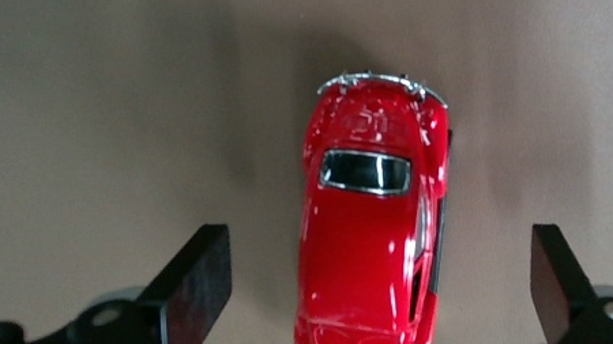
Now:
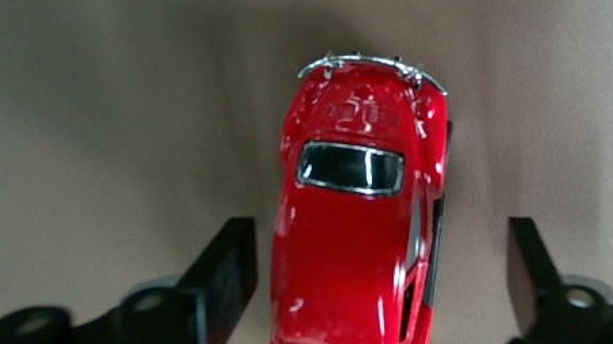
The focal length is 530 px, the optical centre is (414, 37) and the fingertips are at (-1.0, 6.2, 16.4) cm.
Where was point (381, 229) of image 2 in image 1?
[392, 224]
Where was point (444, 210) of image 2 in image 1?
[447, 206]
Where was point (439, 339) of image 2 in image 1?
[443, 321]
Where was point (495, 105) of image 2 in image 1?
[491, 112]
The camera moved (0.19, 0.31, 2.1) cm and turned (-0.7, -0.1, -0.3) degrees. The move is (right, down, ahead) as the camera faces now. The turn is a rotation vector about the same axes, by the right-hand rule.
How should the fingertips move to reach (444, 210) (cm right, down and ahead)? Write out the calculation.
Same point in image 1: (447, 206)
Lens distortion: small
Corrected for the turn = (447, 206) rotated by (0.7, 0.1, 0.3) degrees = (447, 199)
Disparity in y = 199 - 210 = -11 px
Pixels from centre = 199 - 37 = 162 px
Depth = (focal length * move down - pixels from centre * move ahead) / disparity = (530 * 0.31 - 162 * 2.1) / (-11) = (164.3 - 340.2) / (-11) = -175.9 / (-11) = 16.0 cm
Right of the camera = (x - centre x) * depth / focal length = (444 - 414) * 16.0 / 530 = 0.9 cm
Down from the camera = (y - centre y) * depth / focal length = (210 - 37) * 16.0 / 530 = 5.2 cm
From the fingertips = (right, down, depth) - fingertips = (0.9, 5.2, 16.0) - (-1.0, 6.2, 16.4) = (1.9, -1.0, -0.4) cm
Between the fingers? yes
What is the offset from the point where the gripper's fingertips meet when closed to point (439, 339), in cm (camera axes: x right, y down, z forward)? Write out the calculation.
Same point in image 1: (443, 321)
Lens distortion: small
Corrected for the turn = (443, 321) rotated by (0.7, 0.1, 0.3) degrees = (442, 313)
Disparity in y = 313 - 339 = -26 px
Pixels from centre = 313 - 37 = 276 px
Depth = (focal length * move down - pixels from centre * move ahead) / disparity = (530 * 0.31 - 276 * 2.1) / (-26) = (164.3 - 579.6) / (-26) = -415.3 / (-26) = 16.0 cm
Right of the camera = (x - centre x) * depth / focal length = (439 - 414) * 16.0 / 530 = 0.8 cm
Down from the camera = (y - centre y) * depth / focal length = (339 - 37) * 16.0 / 530 = 9.1 cm
From the fingertips = (right, down, depth) - fingertips = (0.8, 9.1, 16.0) - (-1.0, 6.2, 16.4) = (1.8, 2.9, -0.4) cm
Between the fingers? no
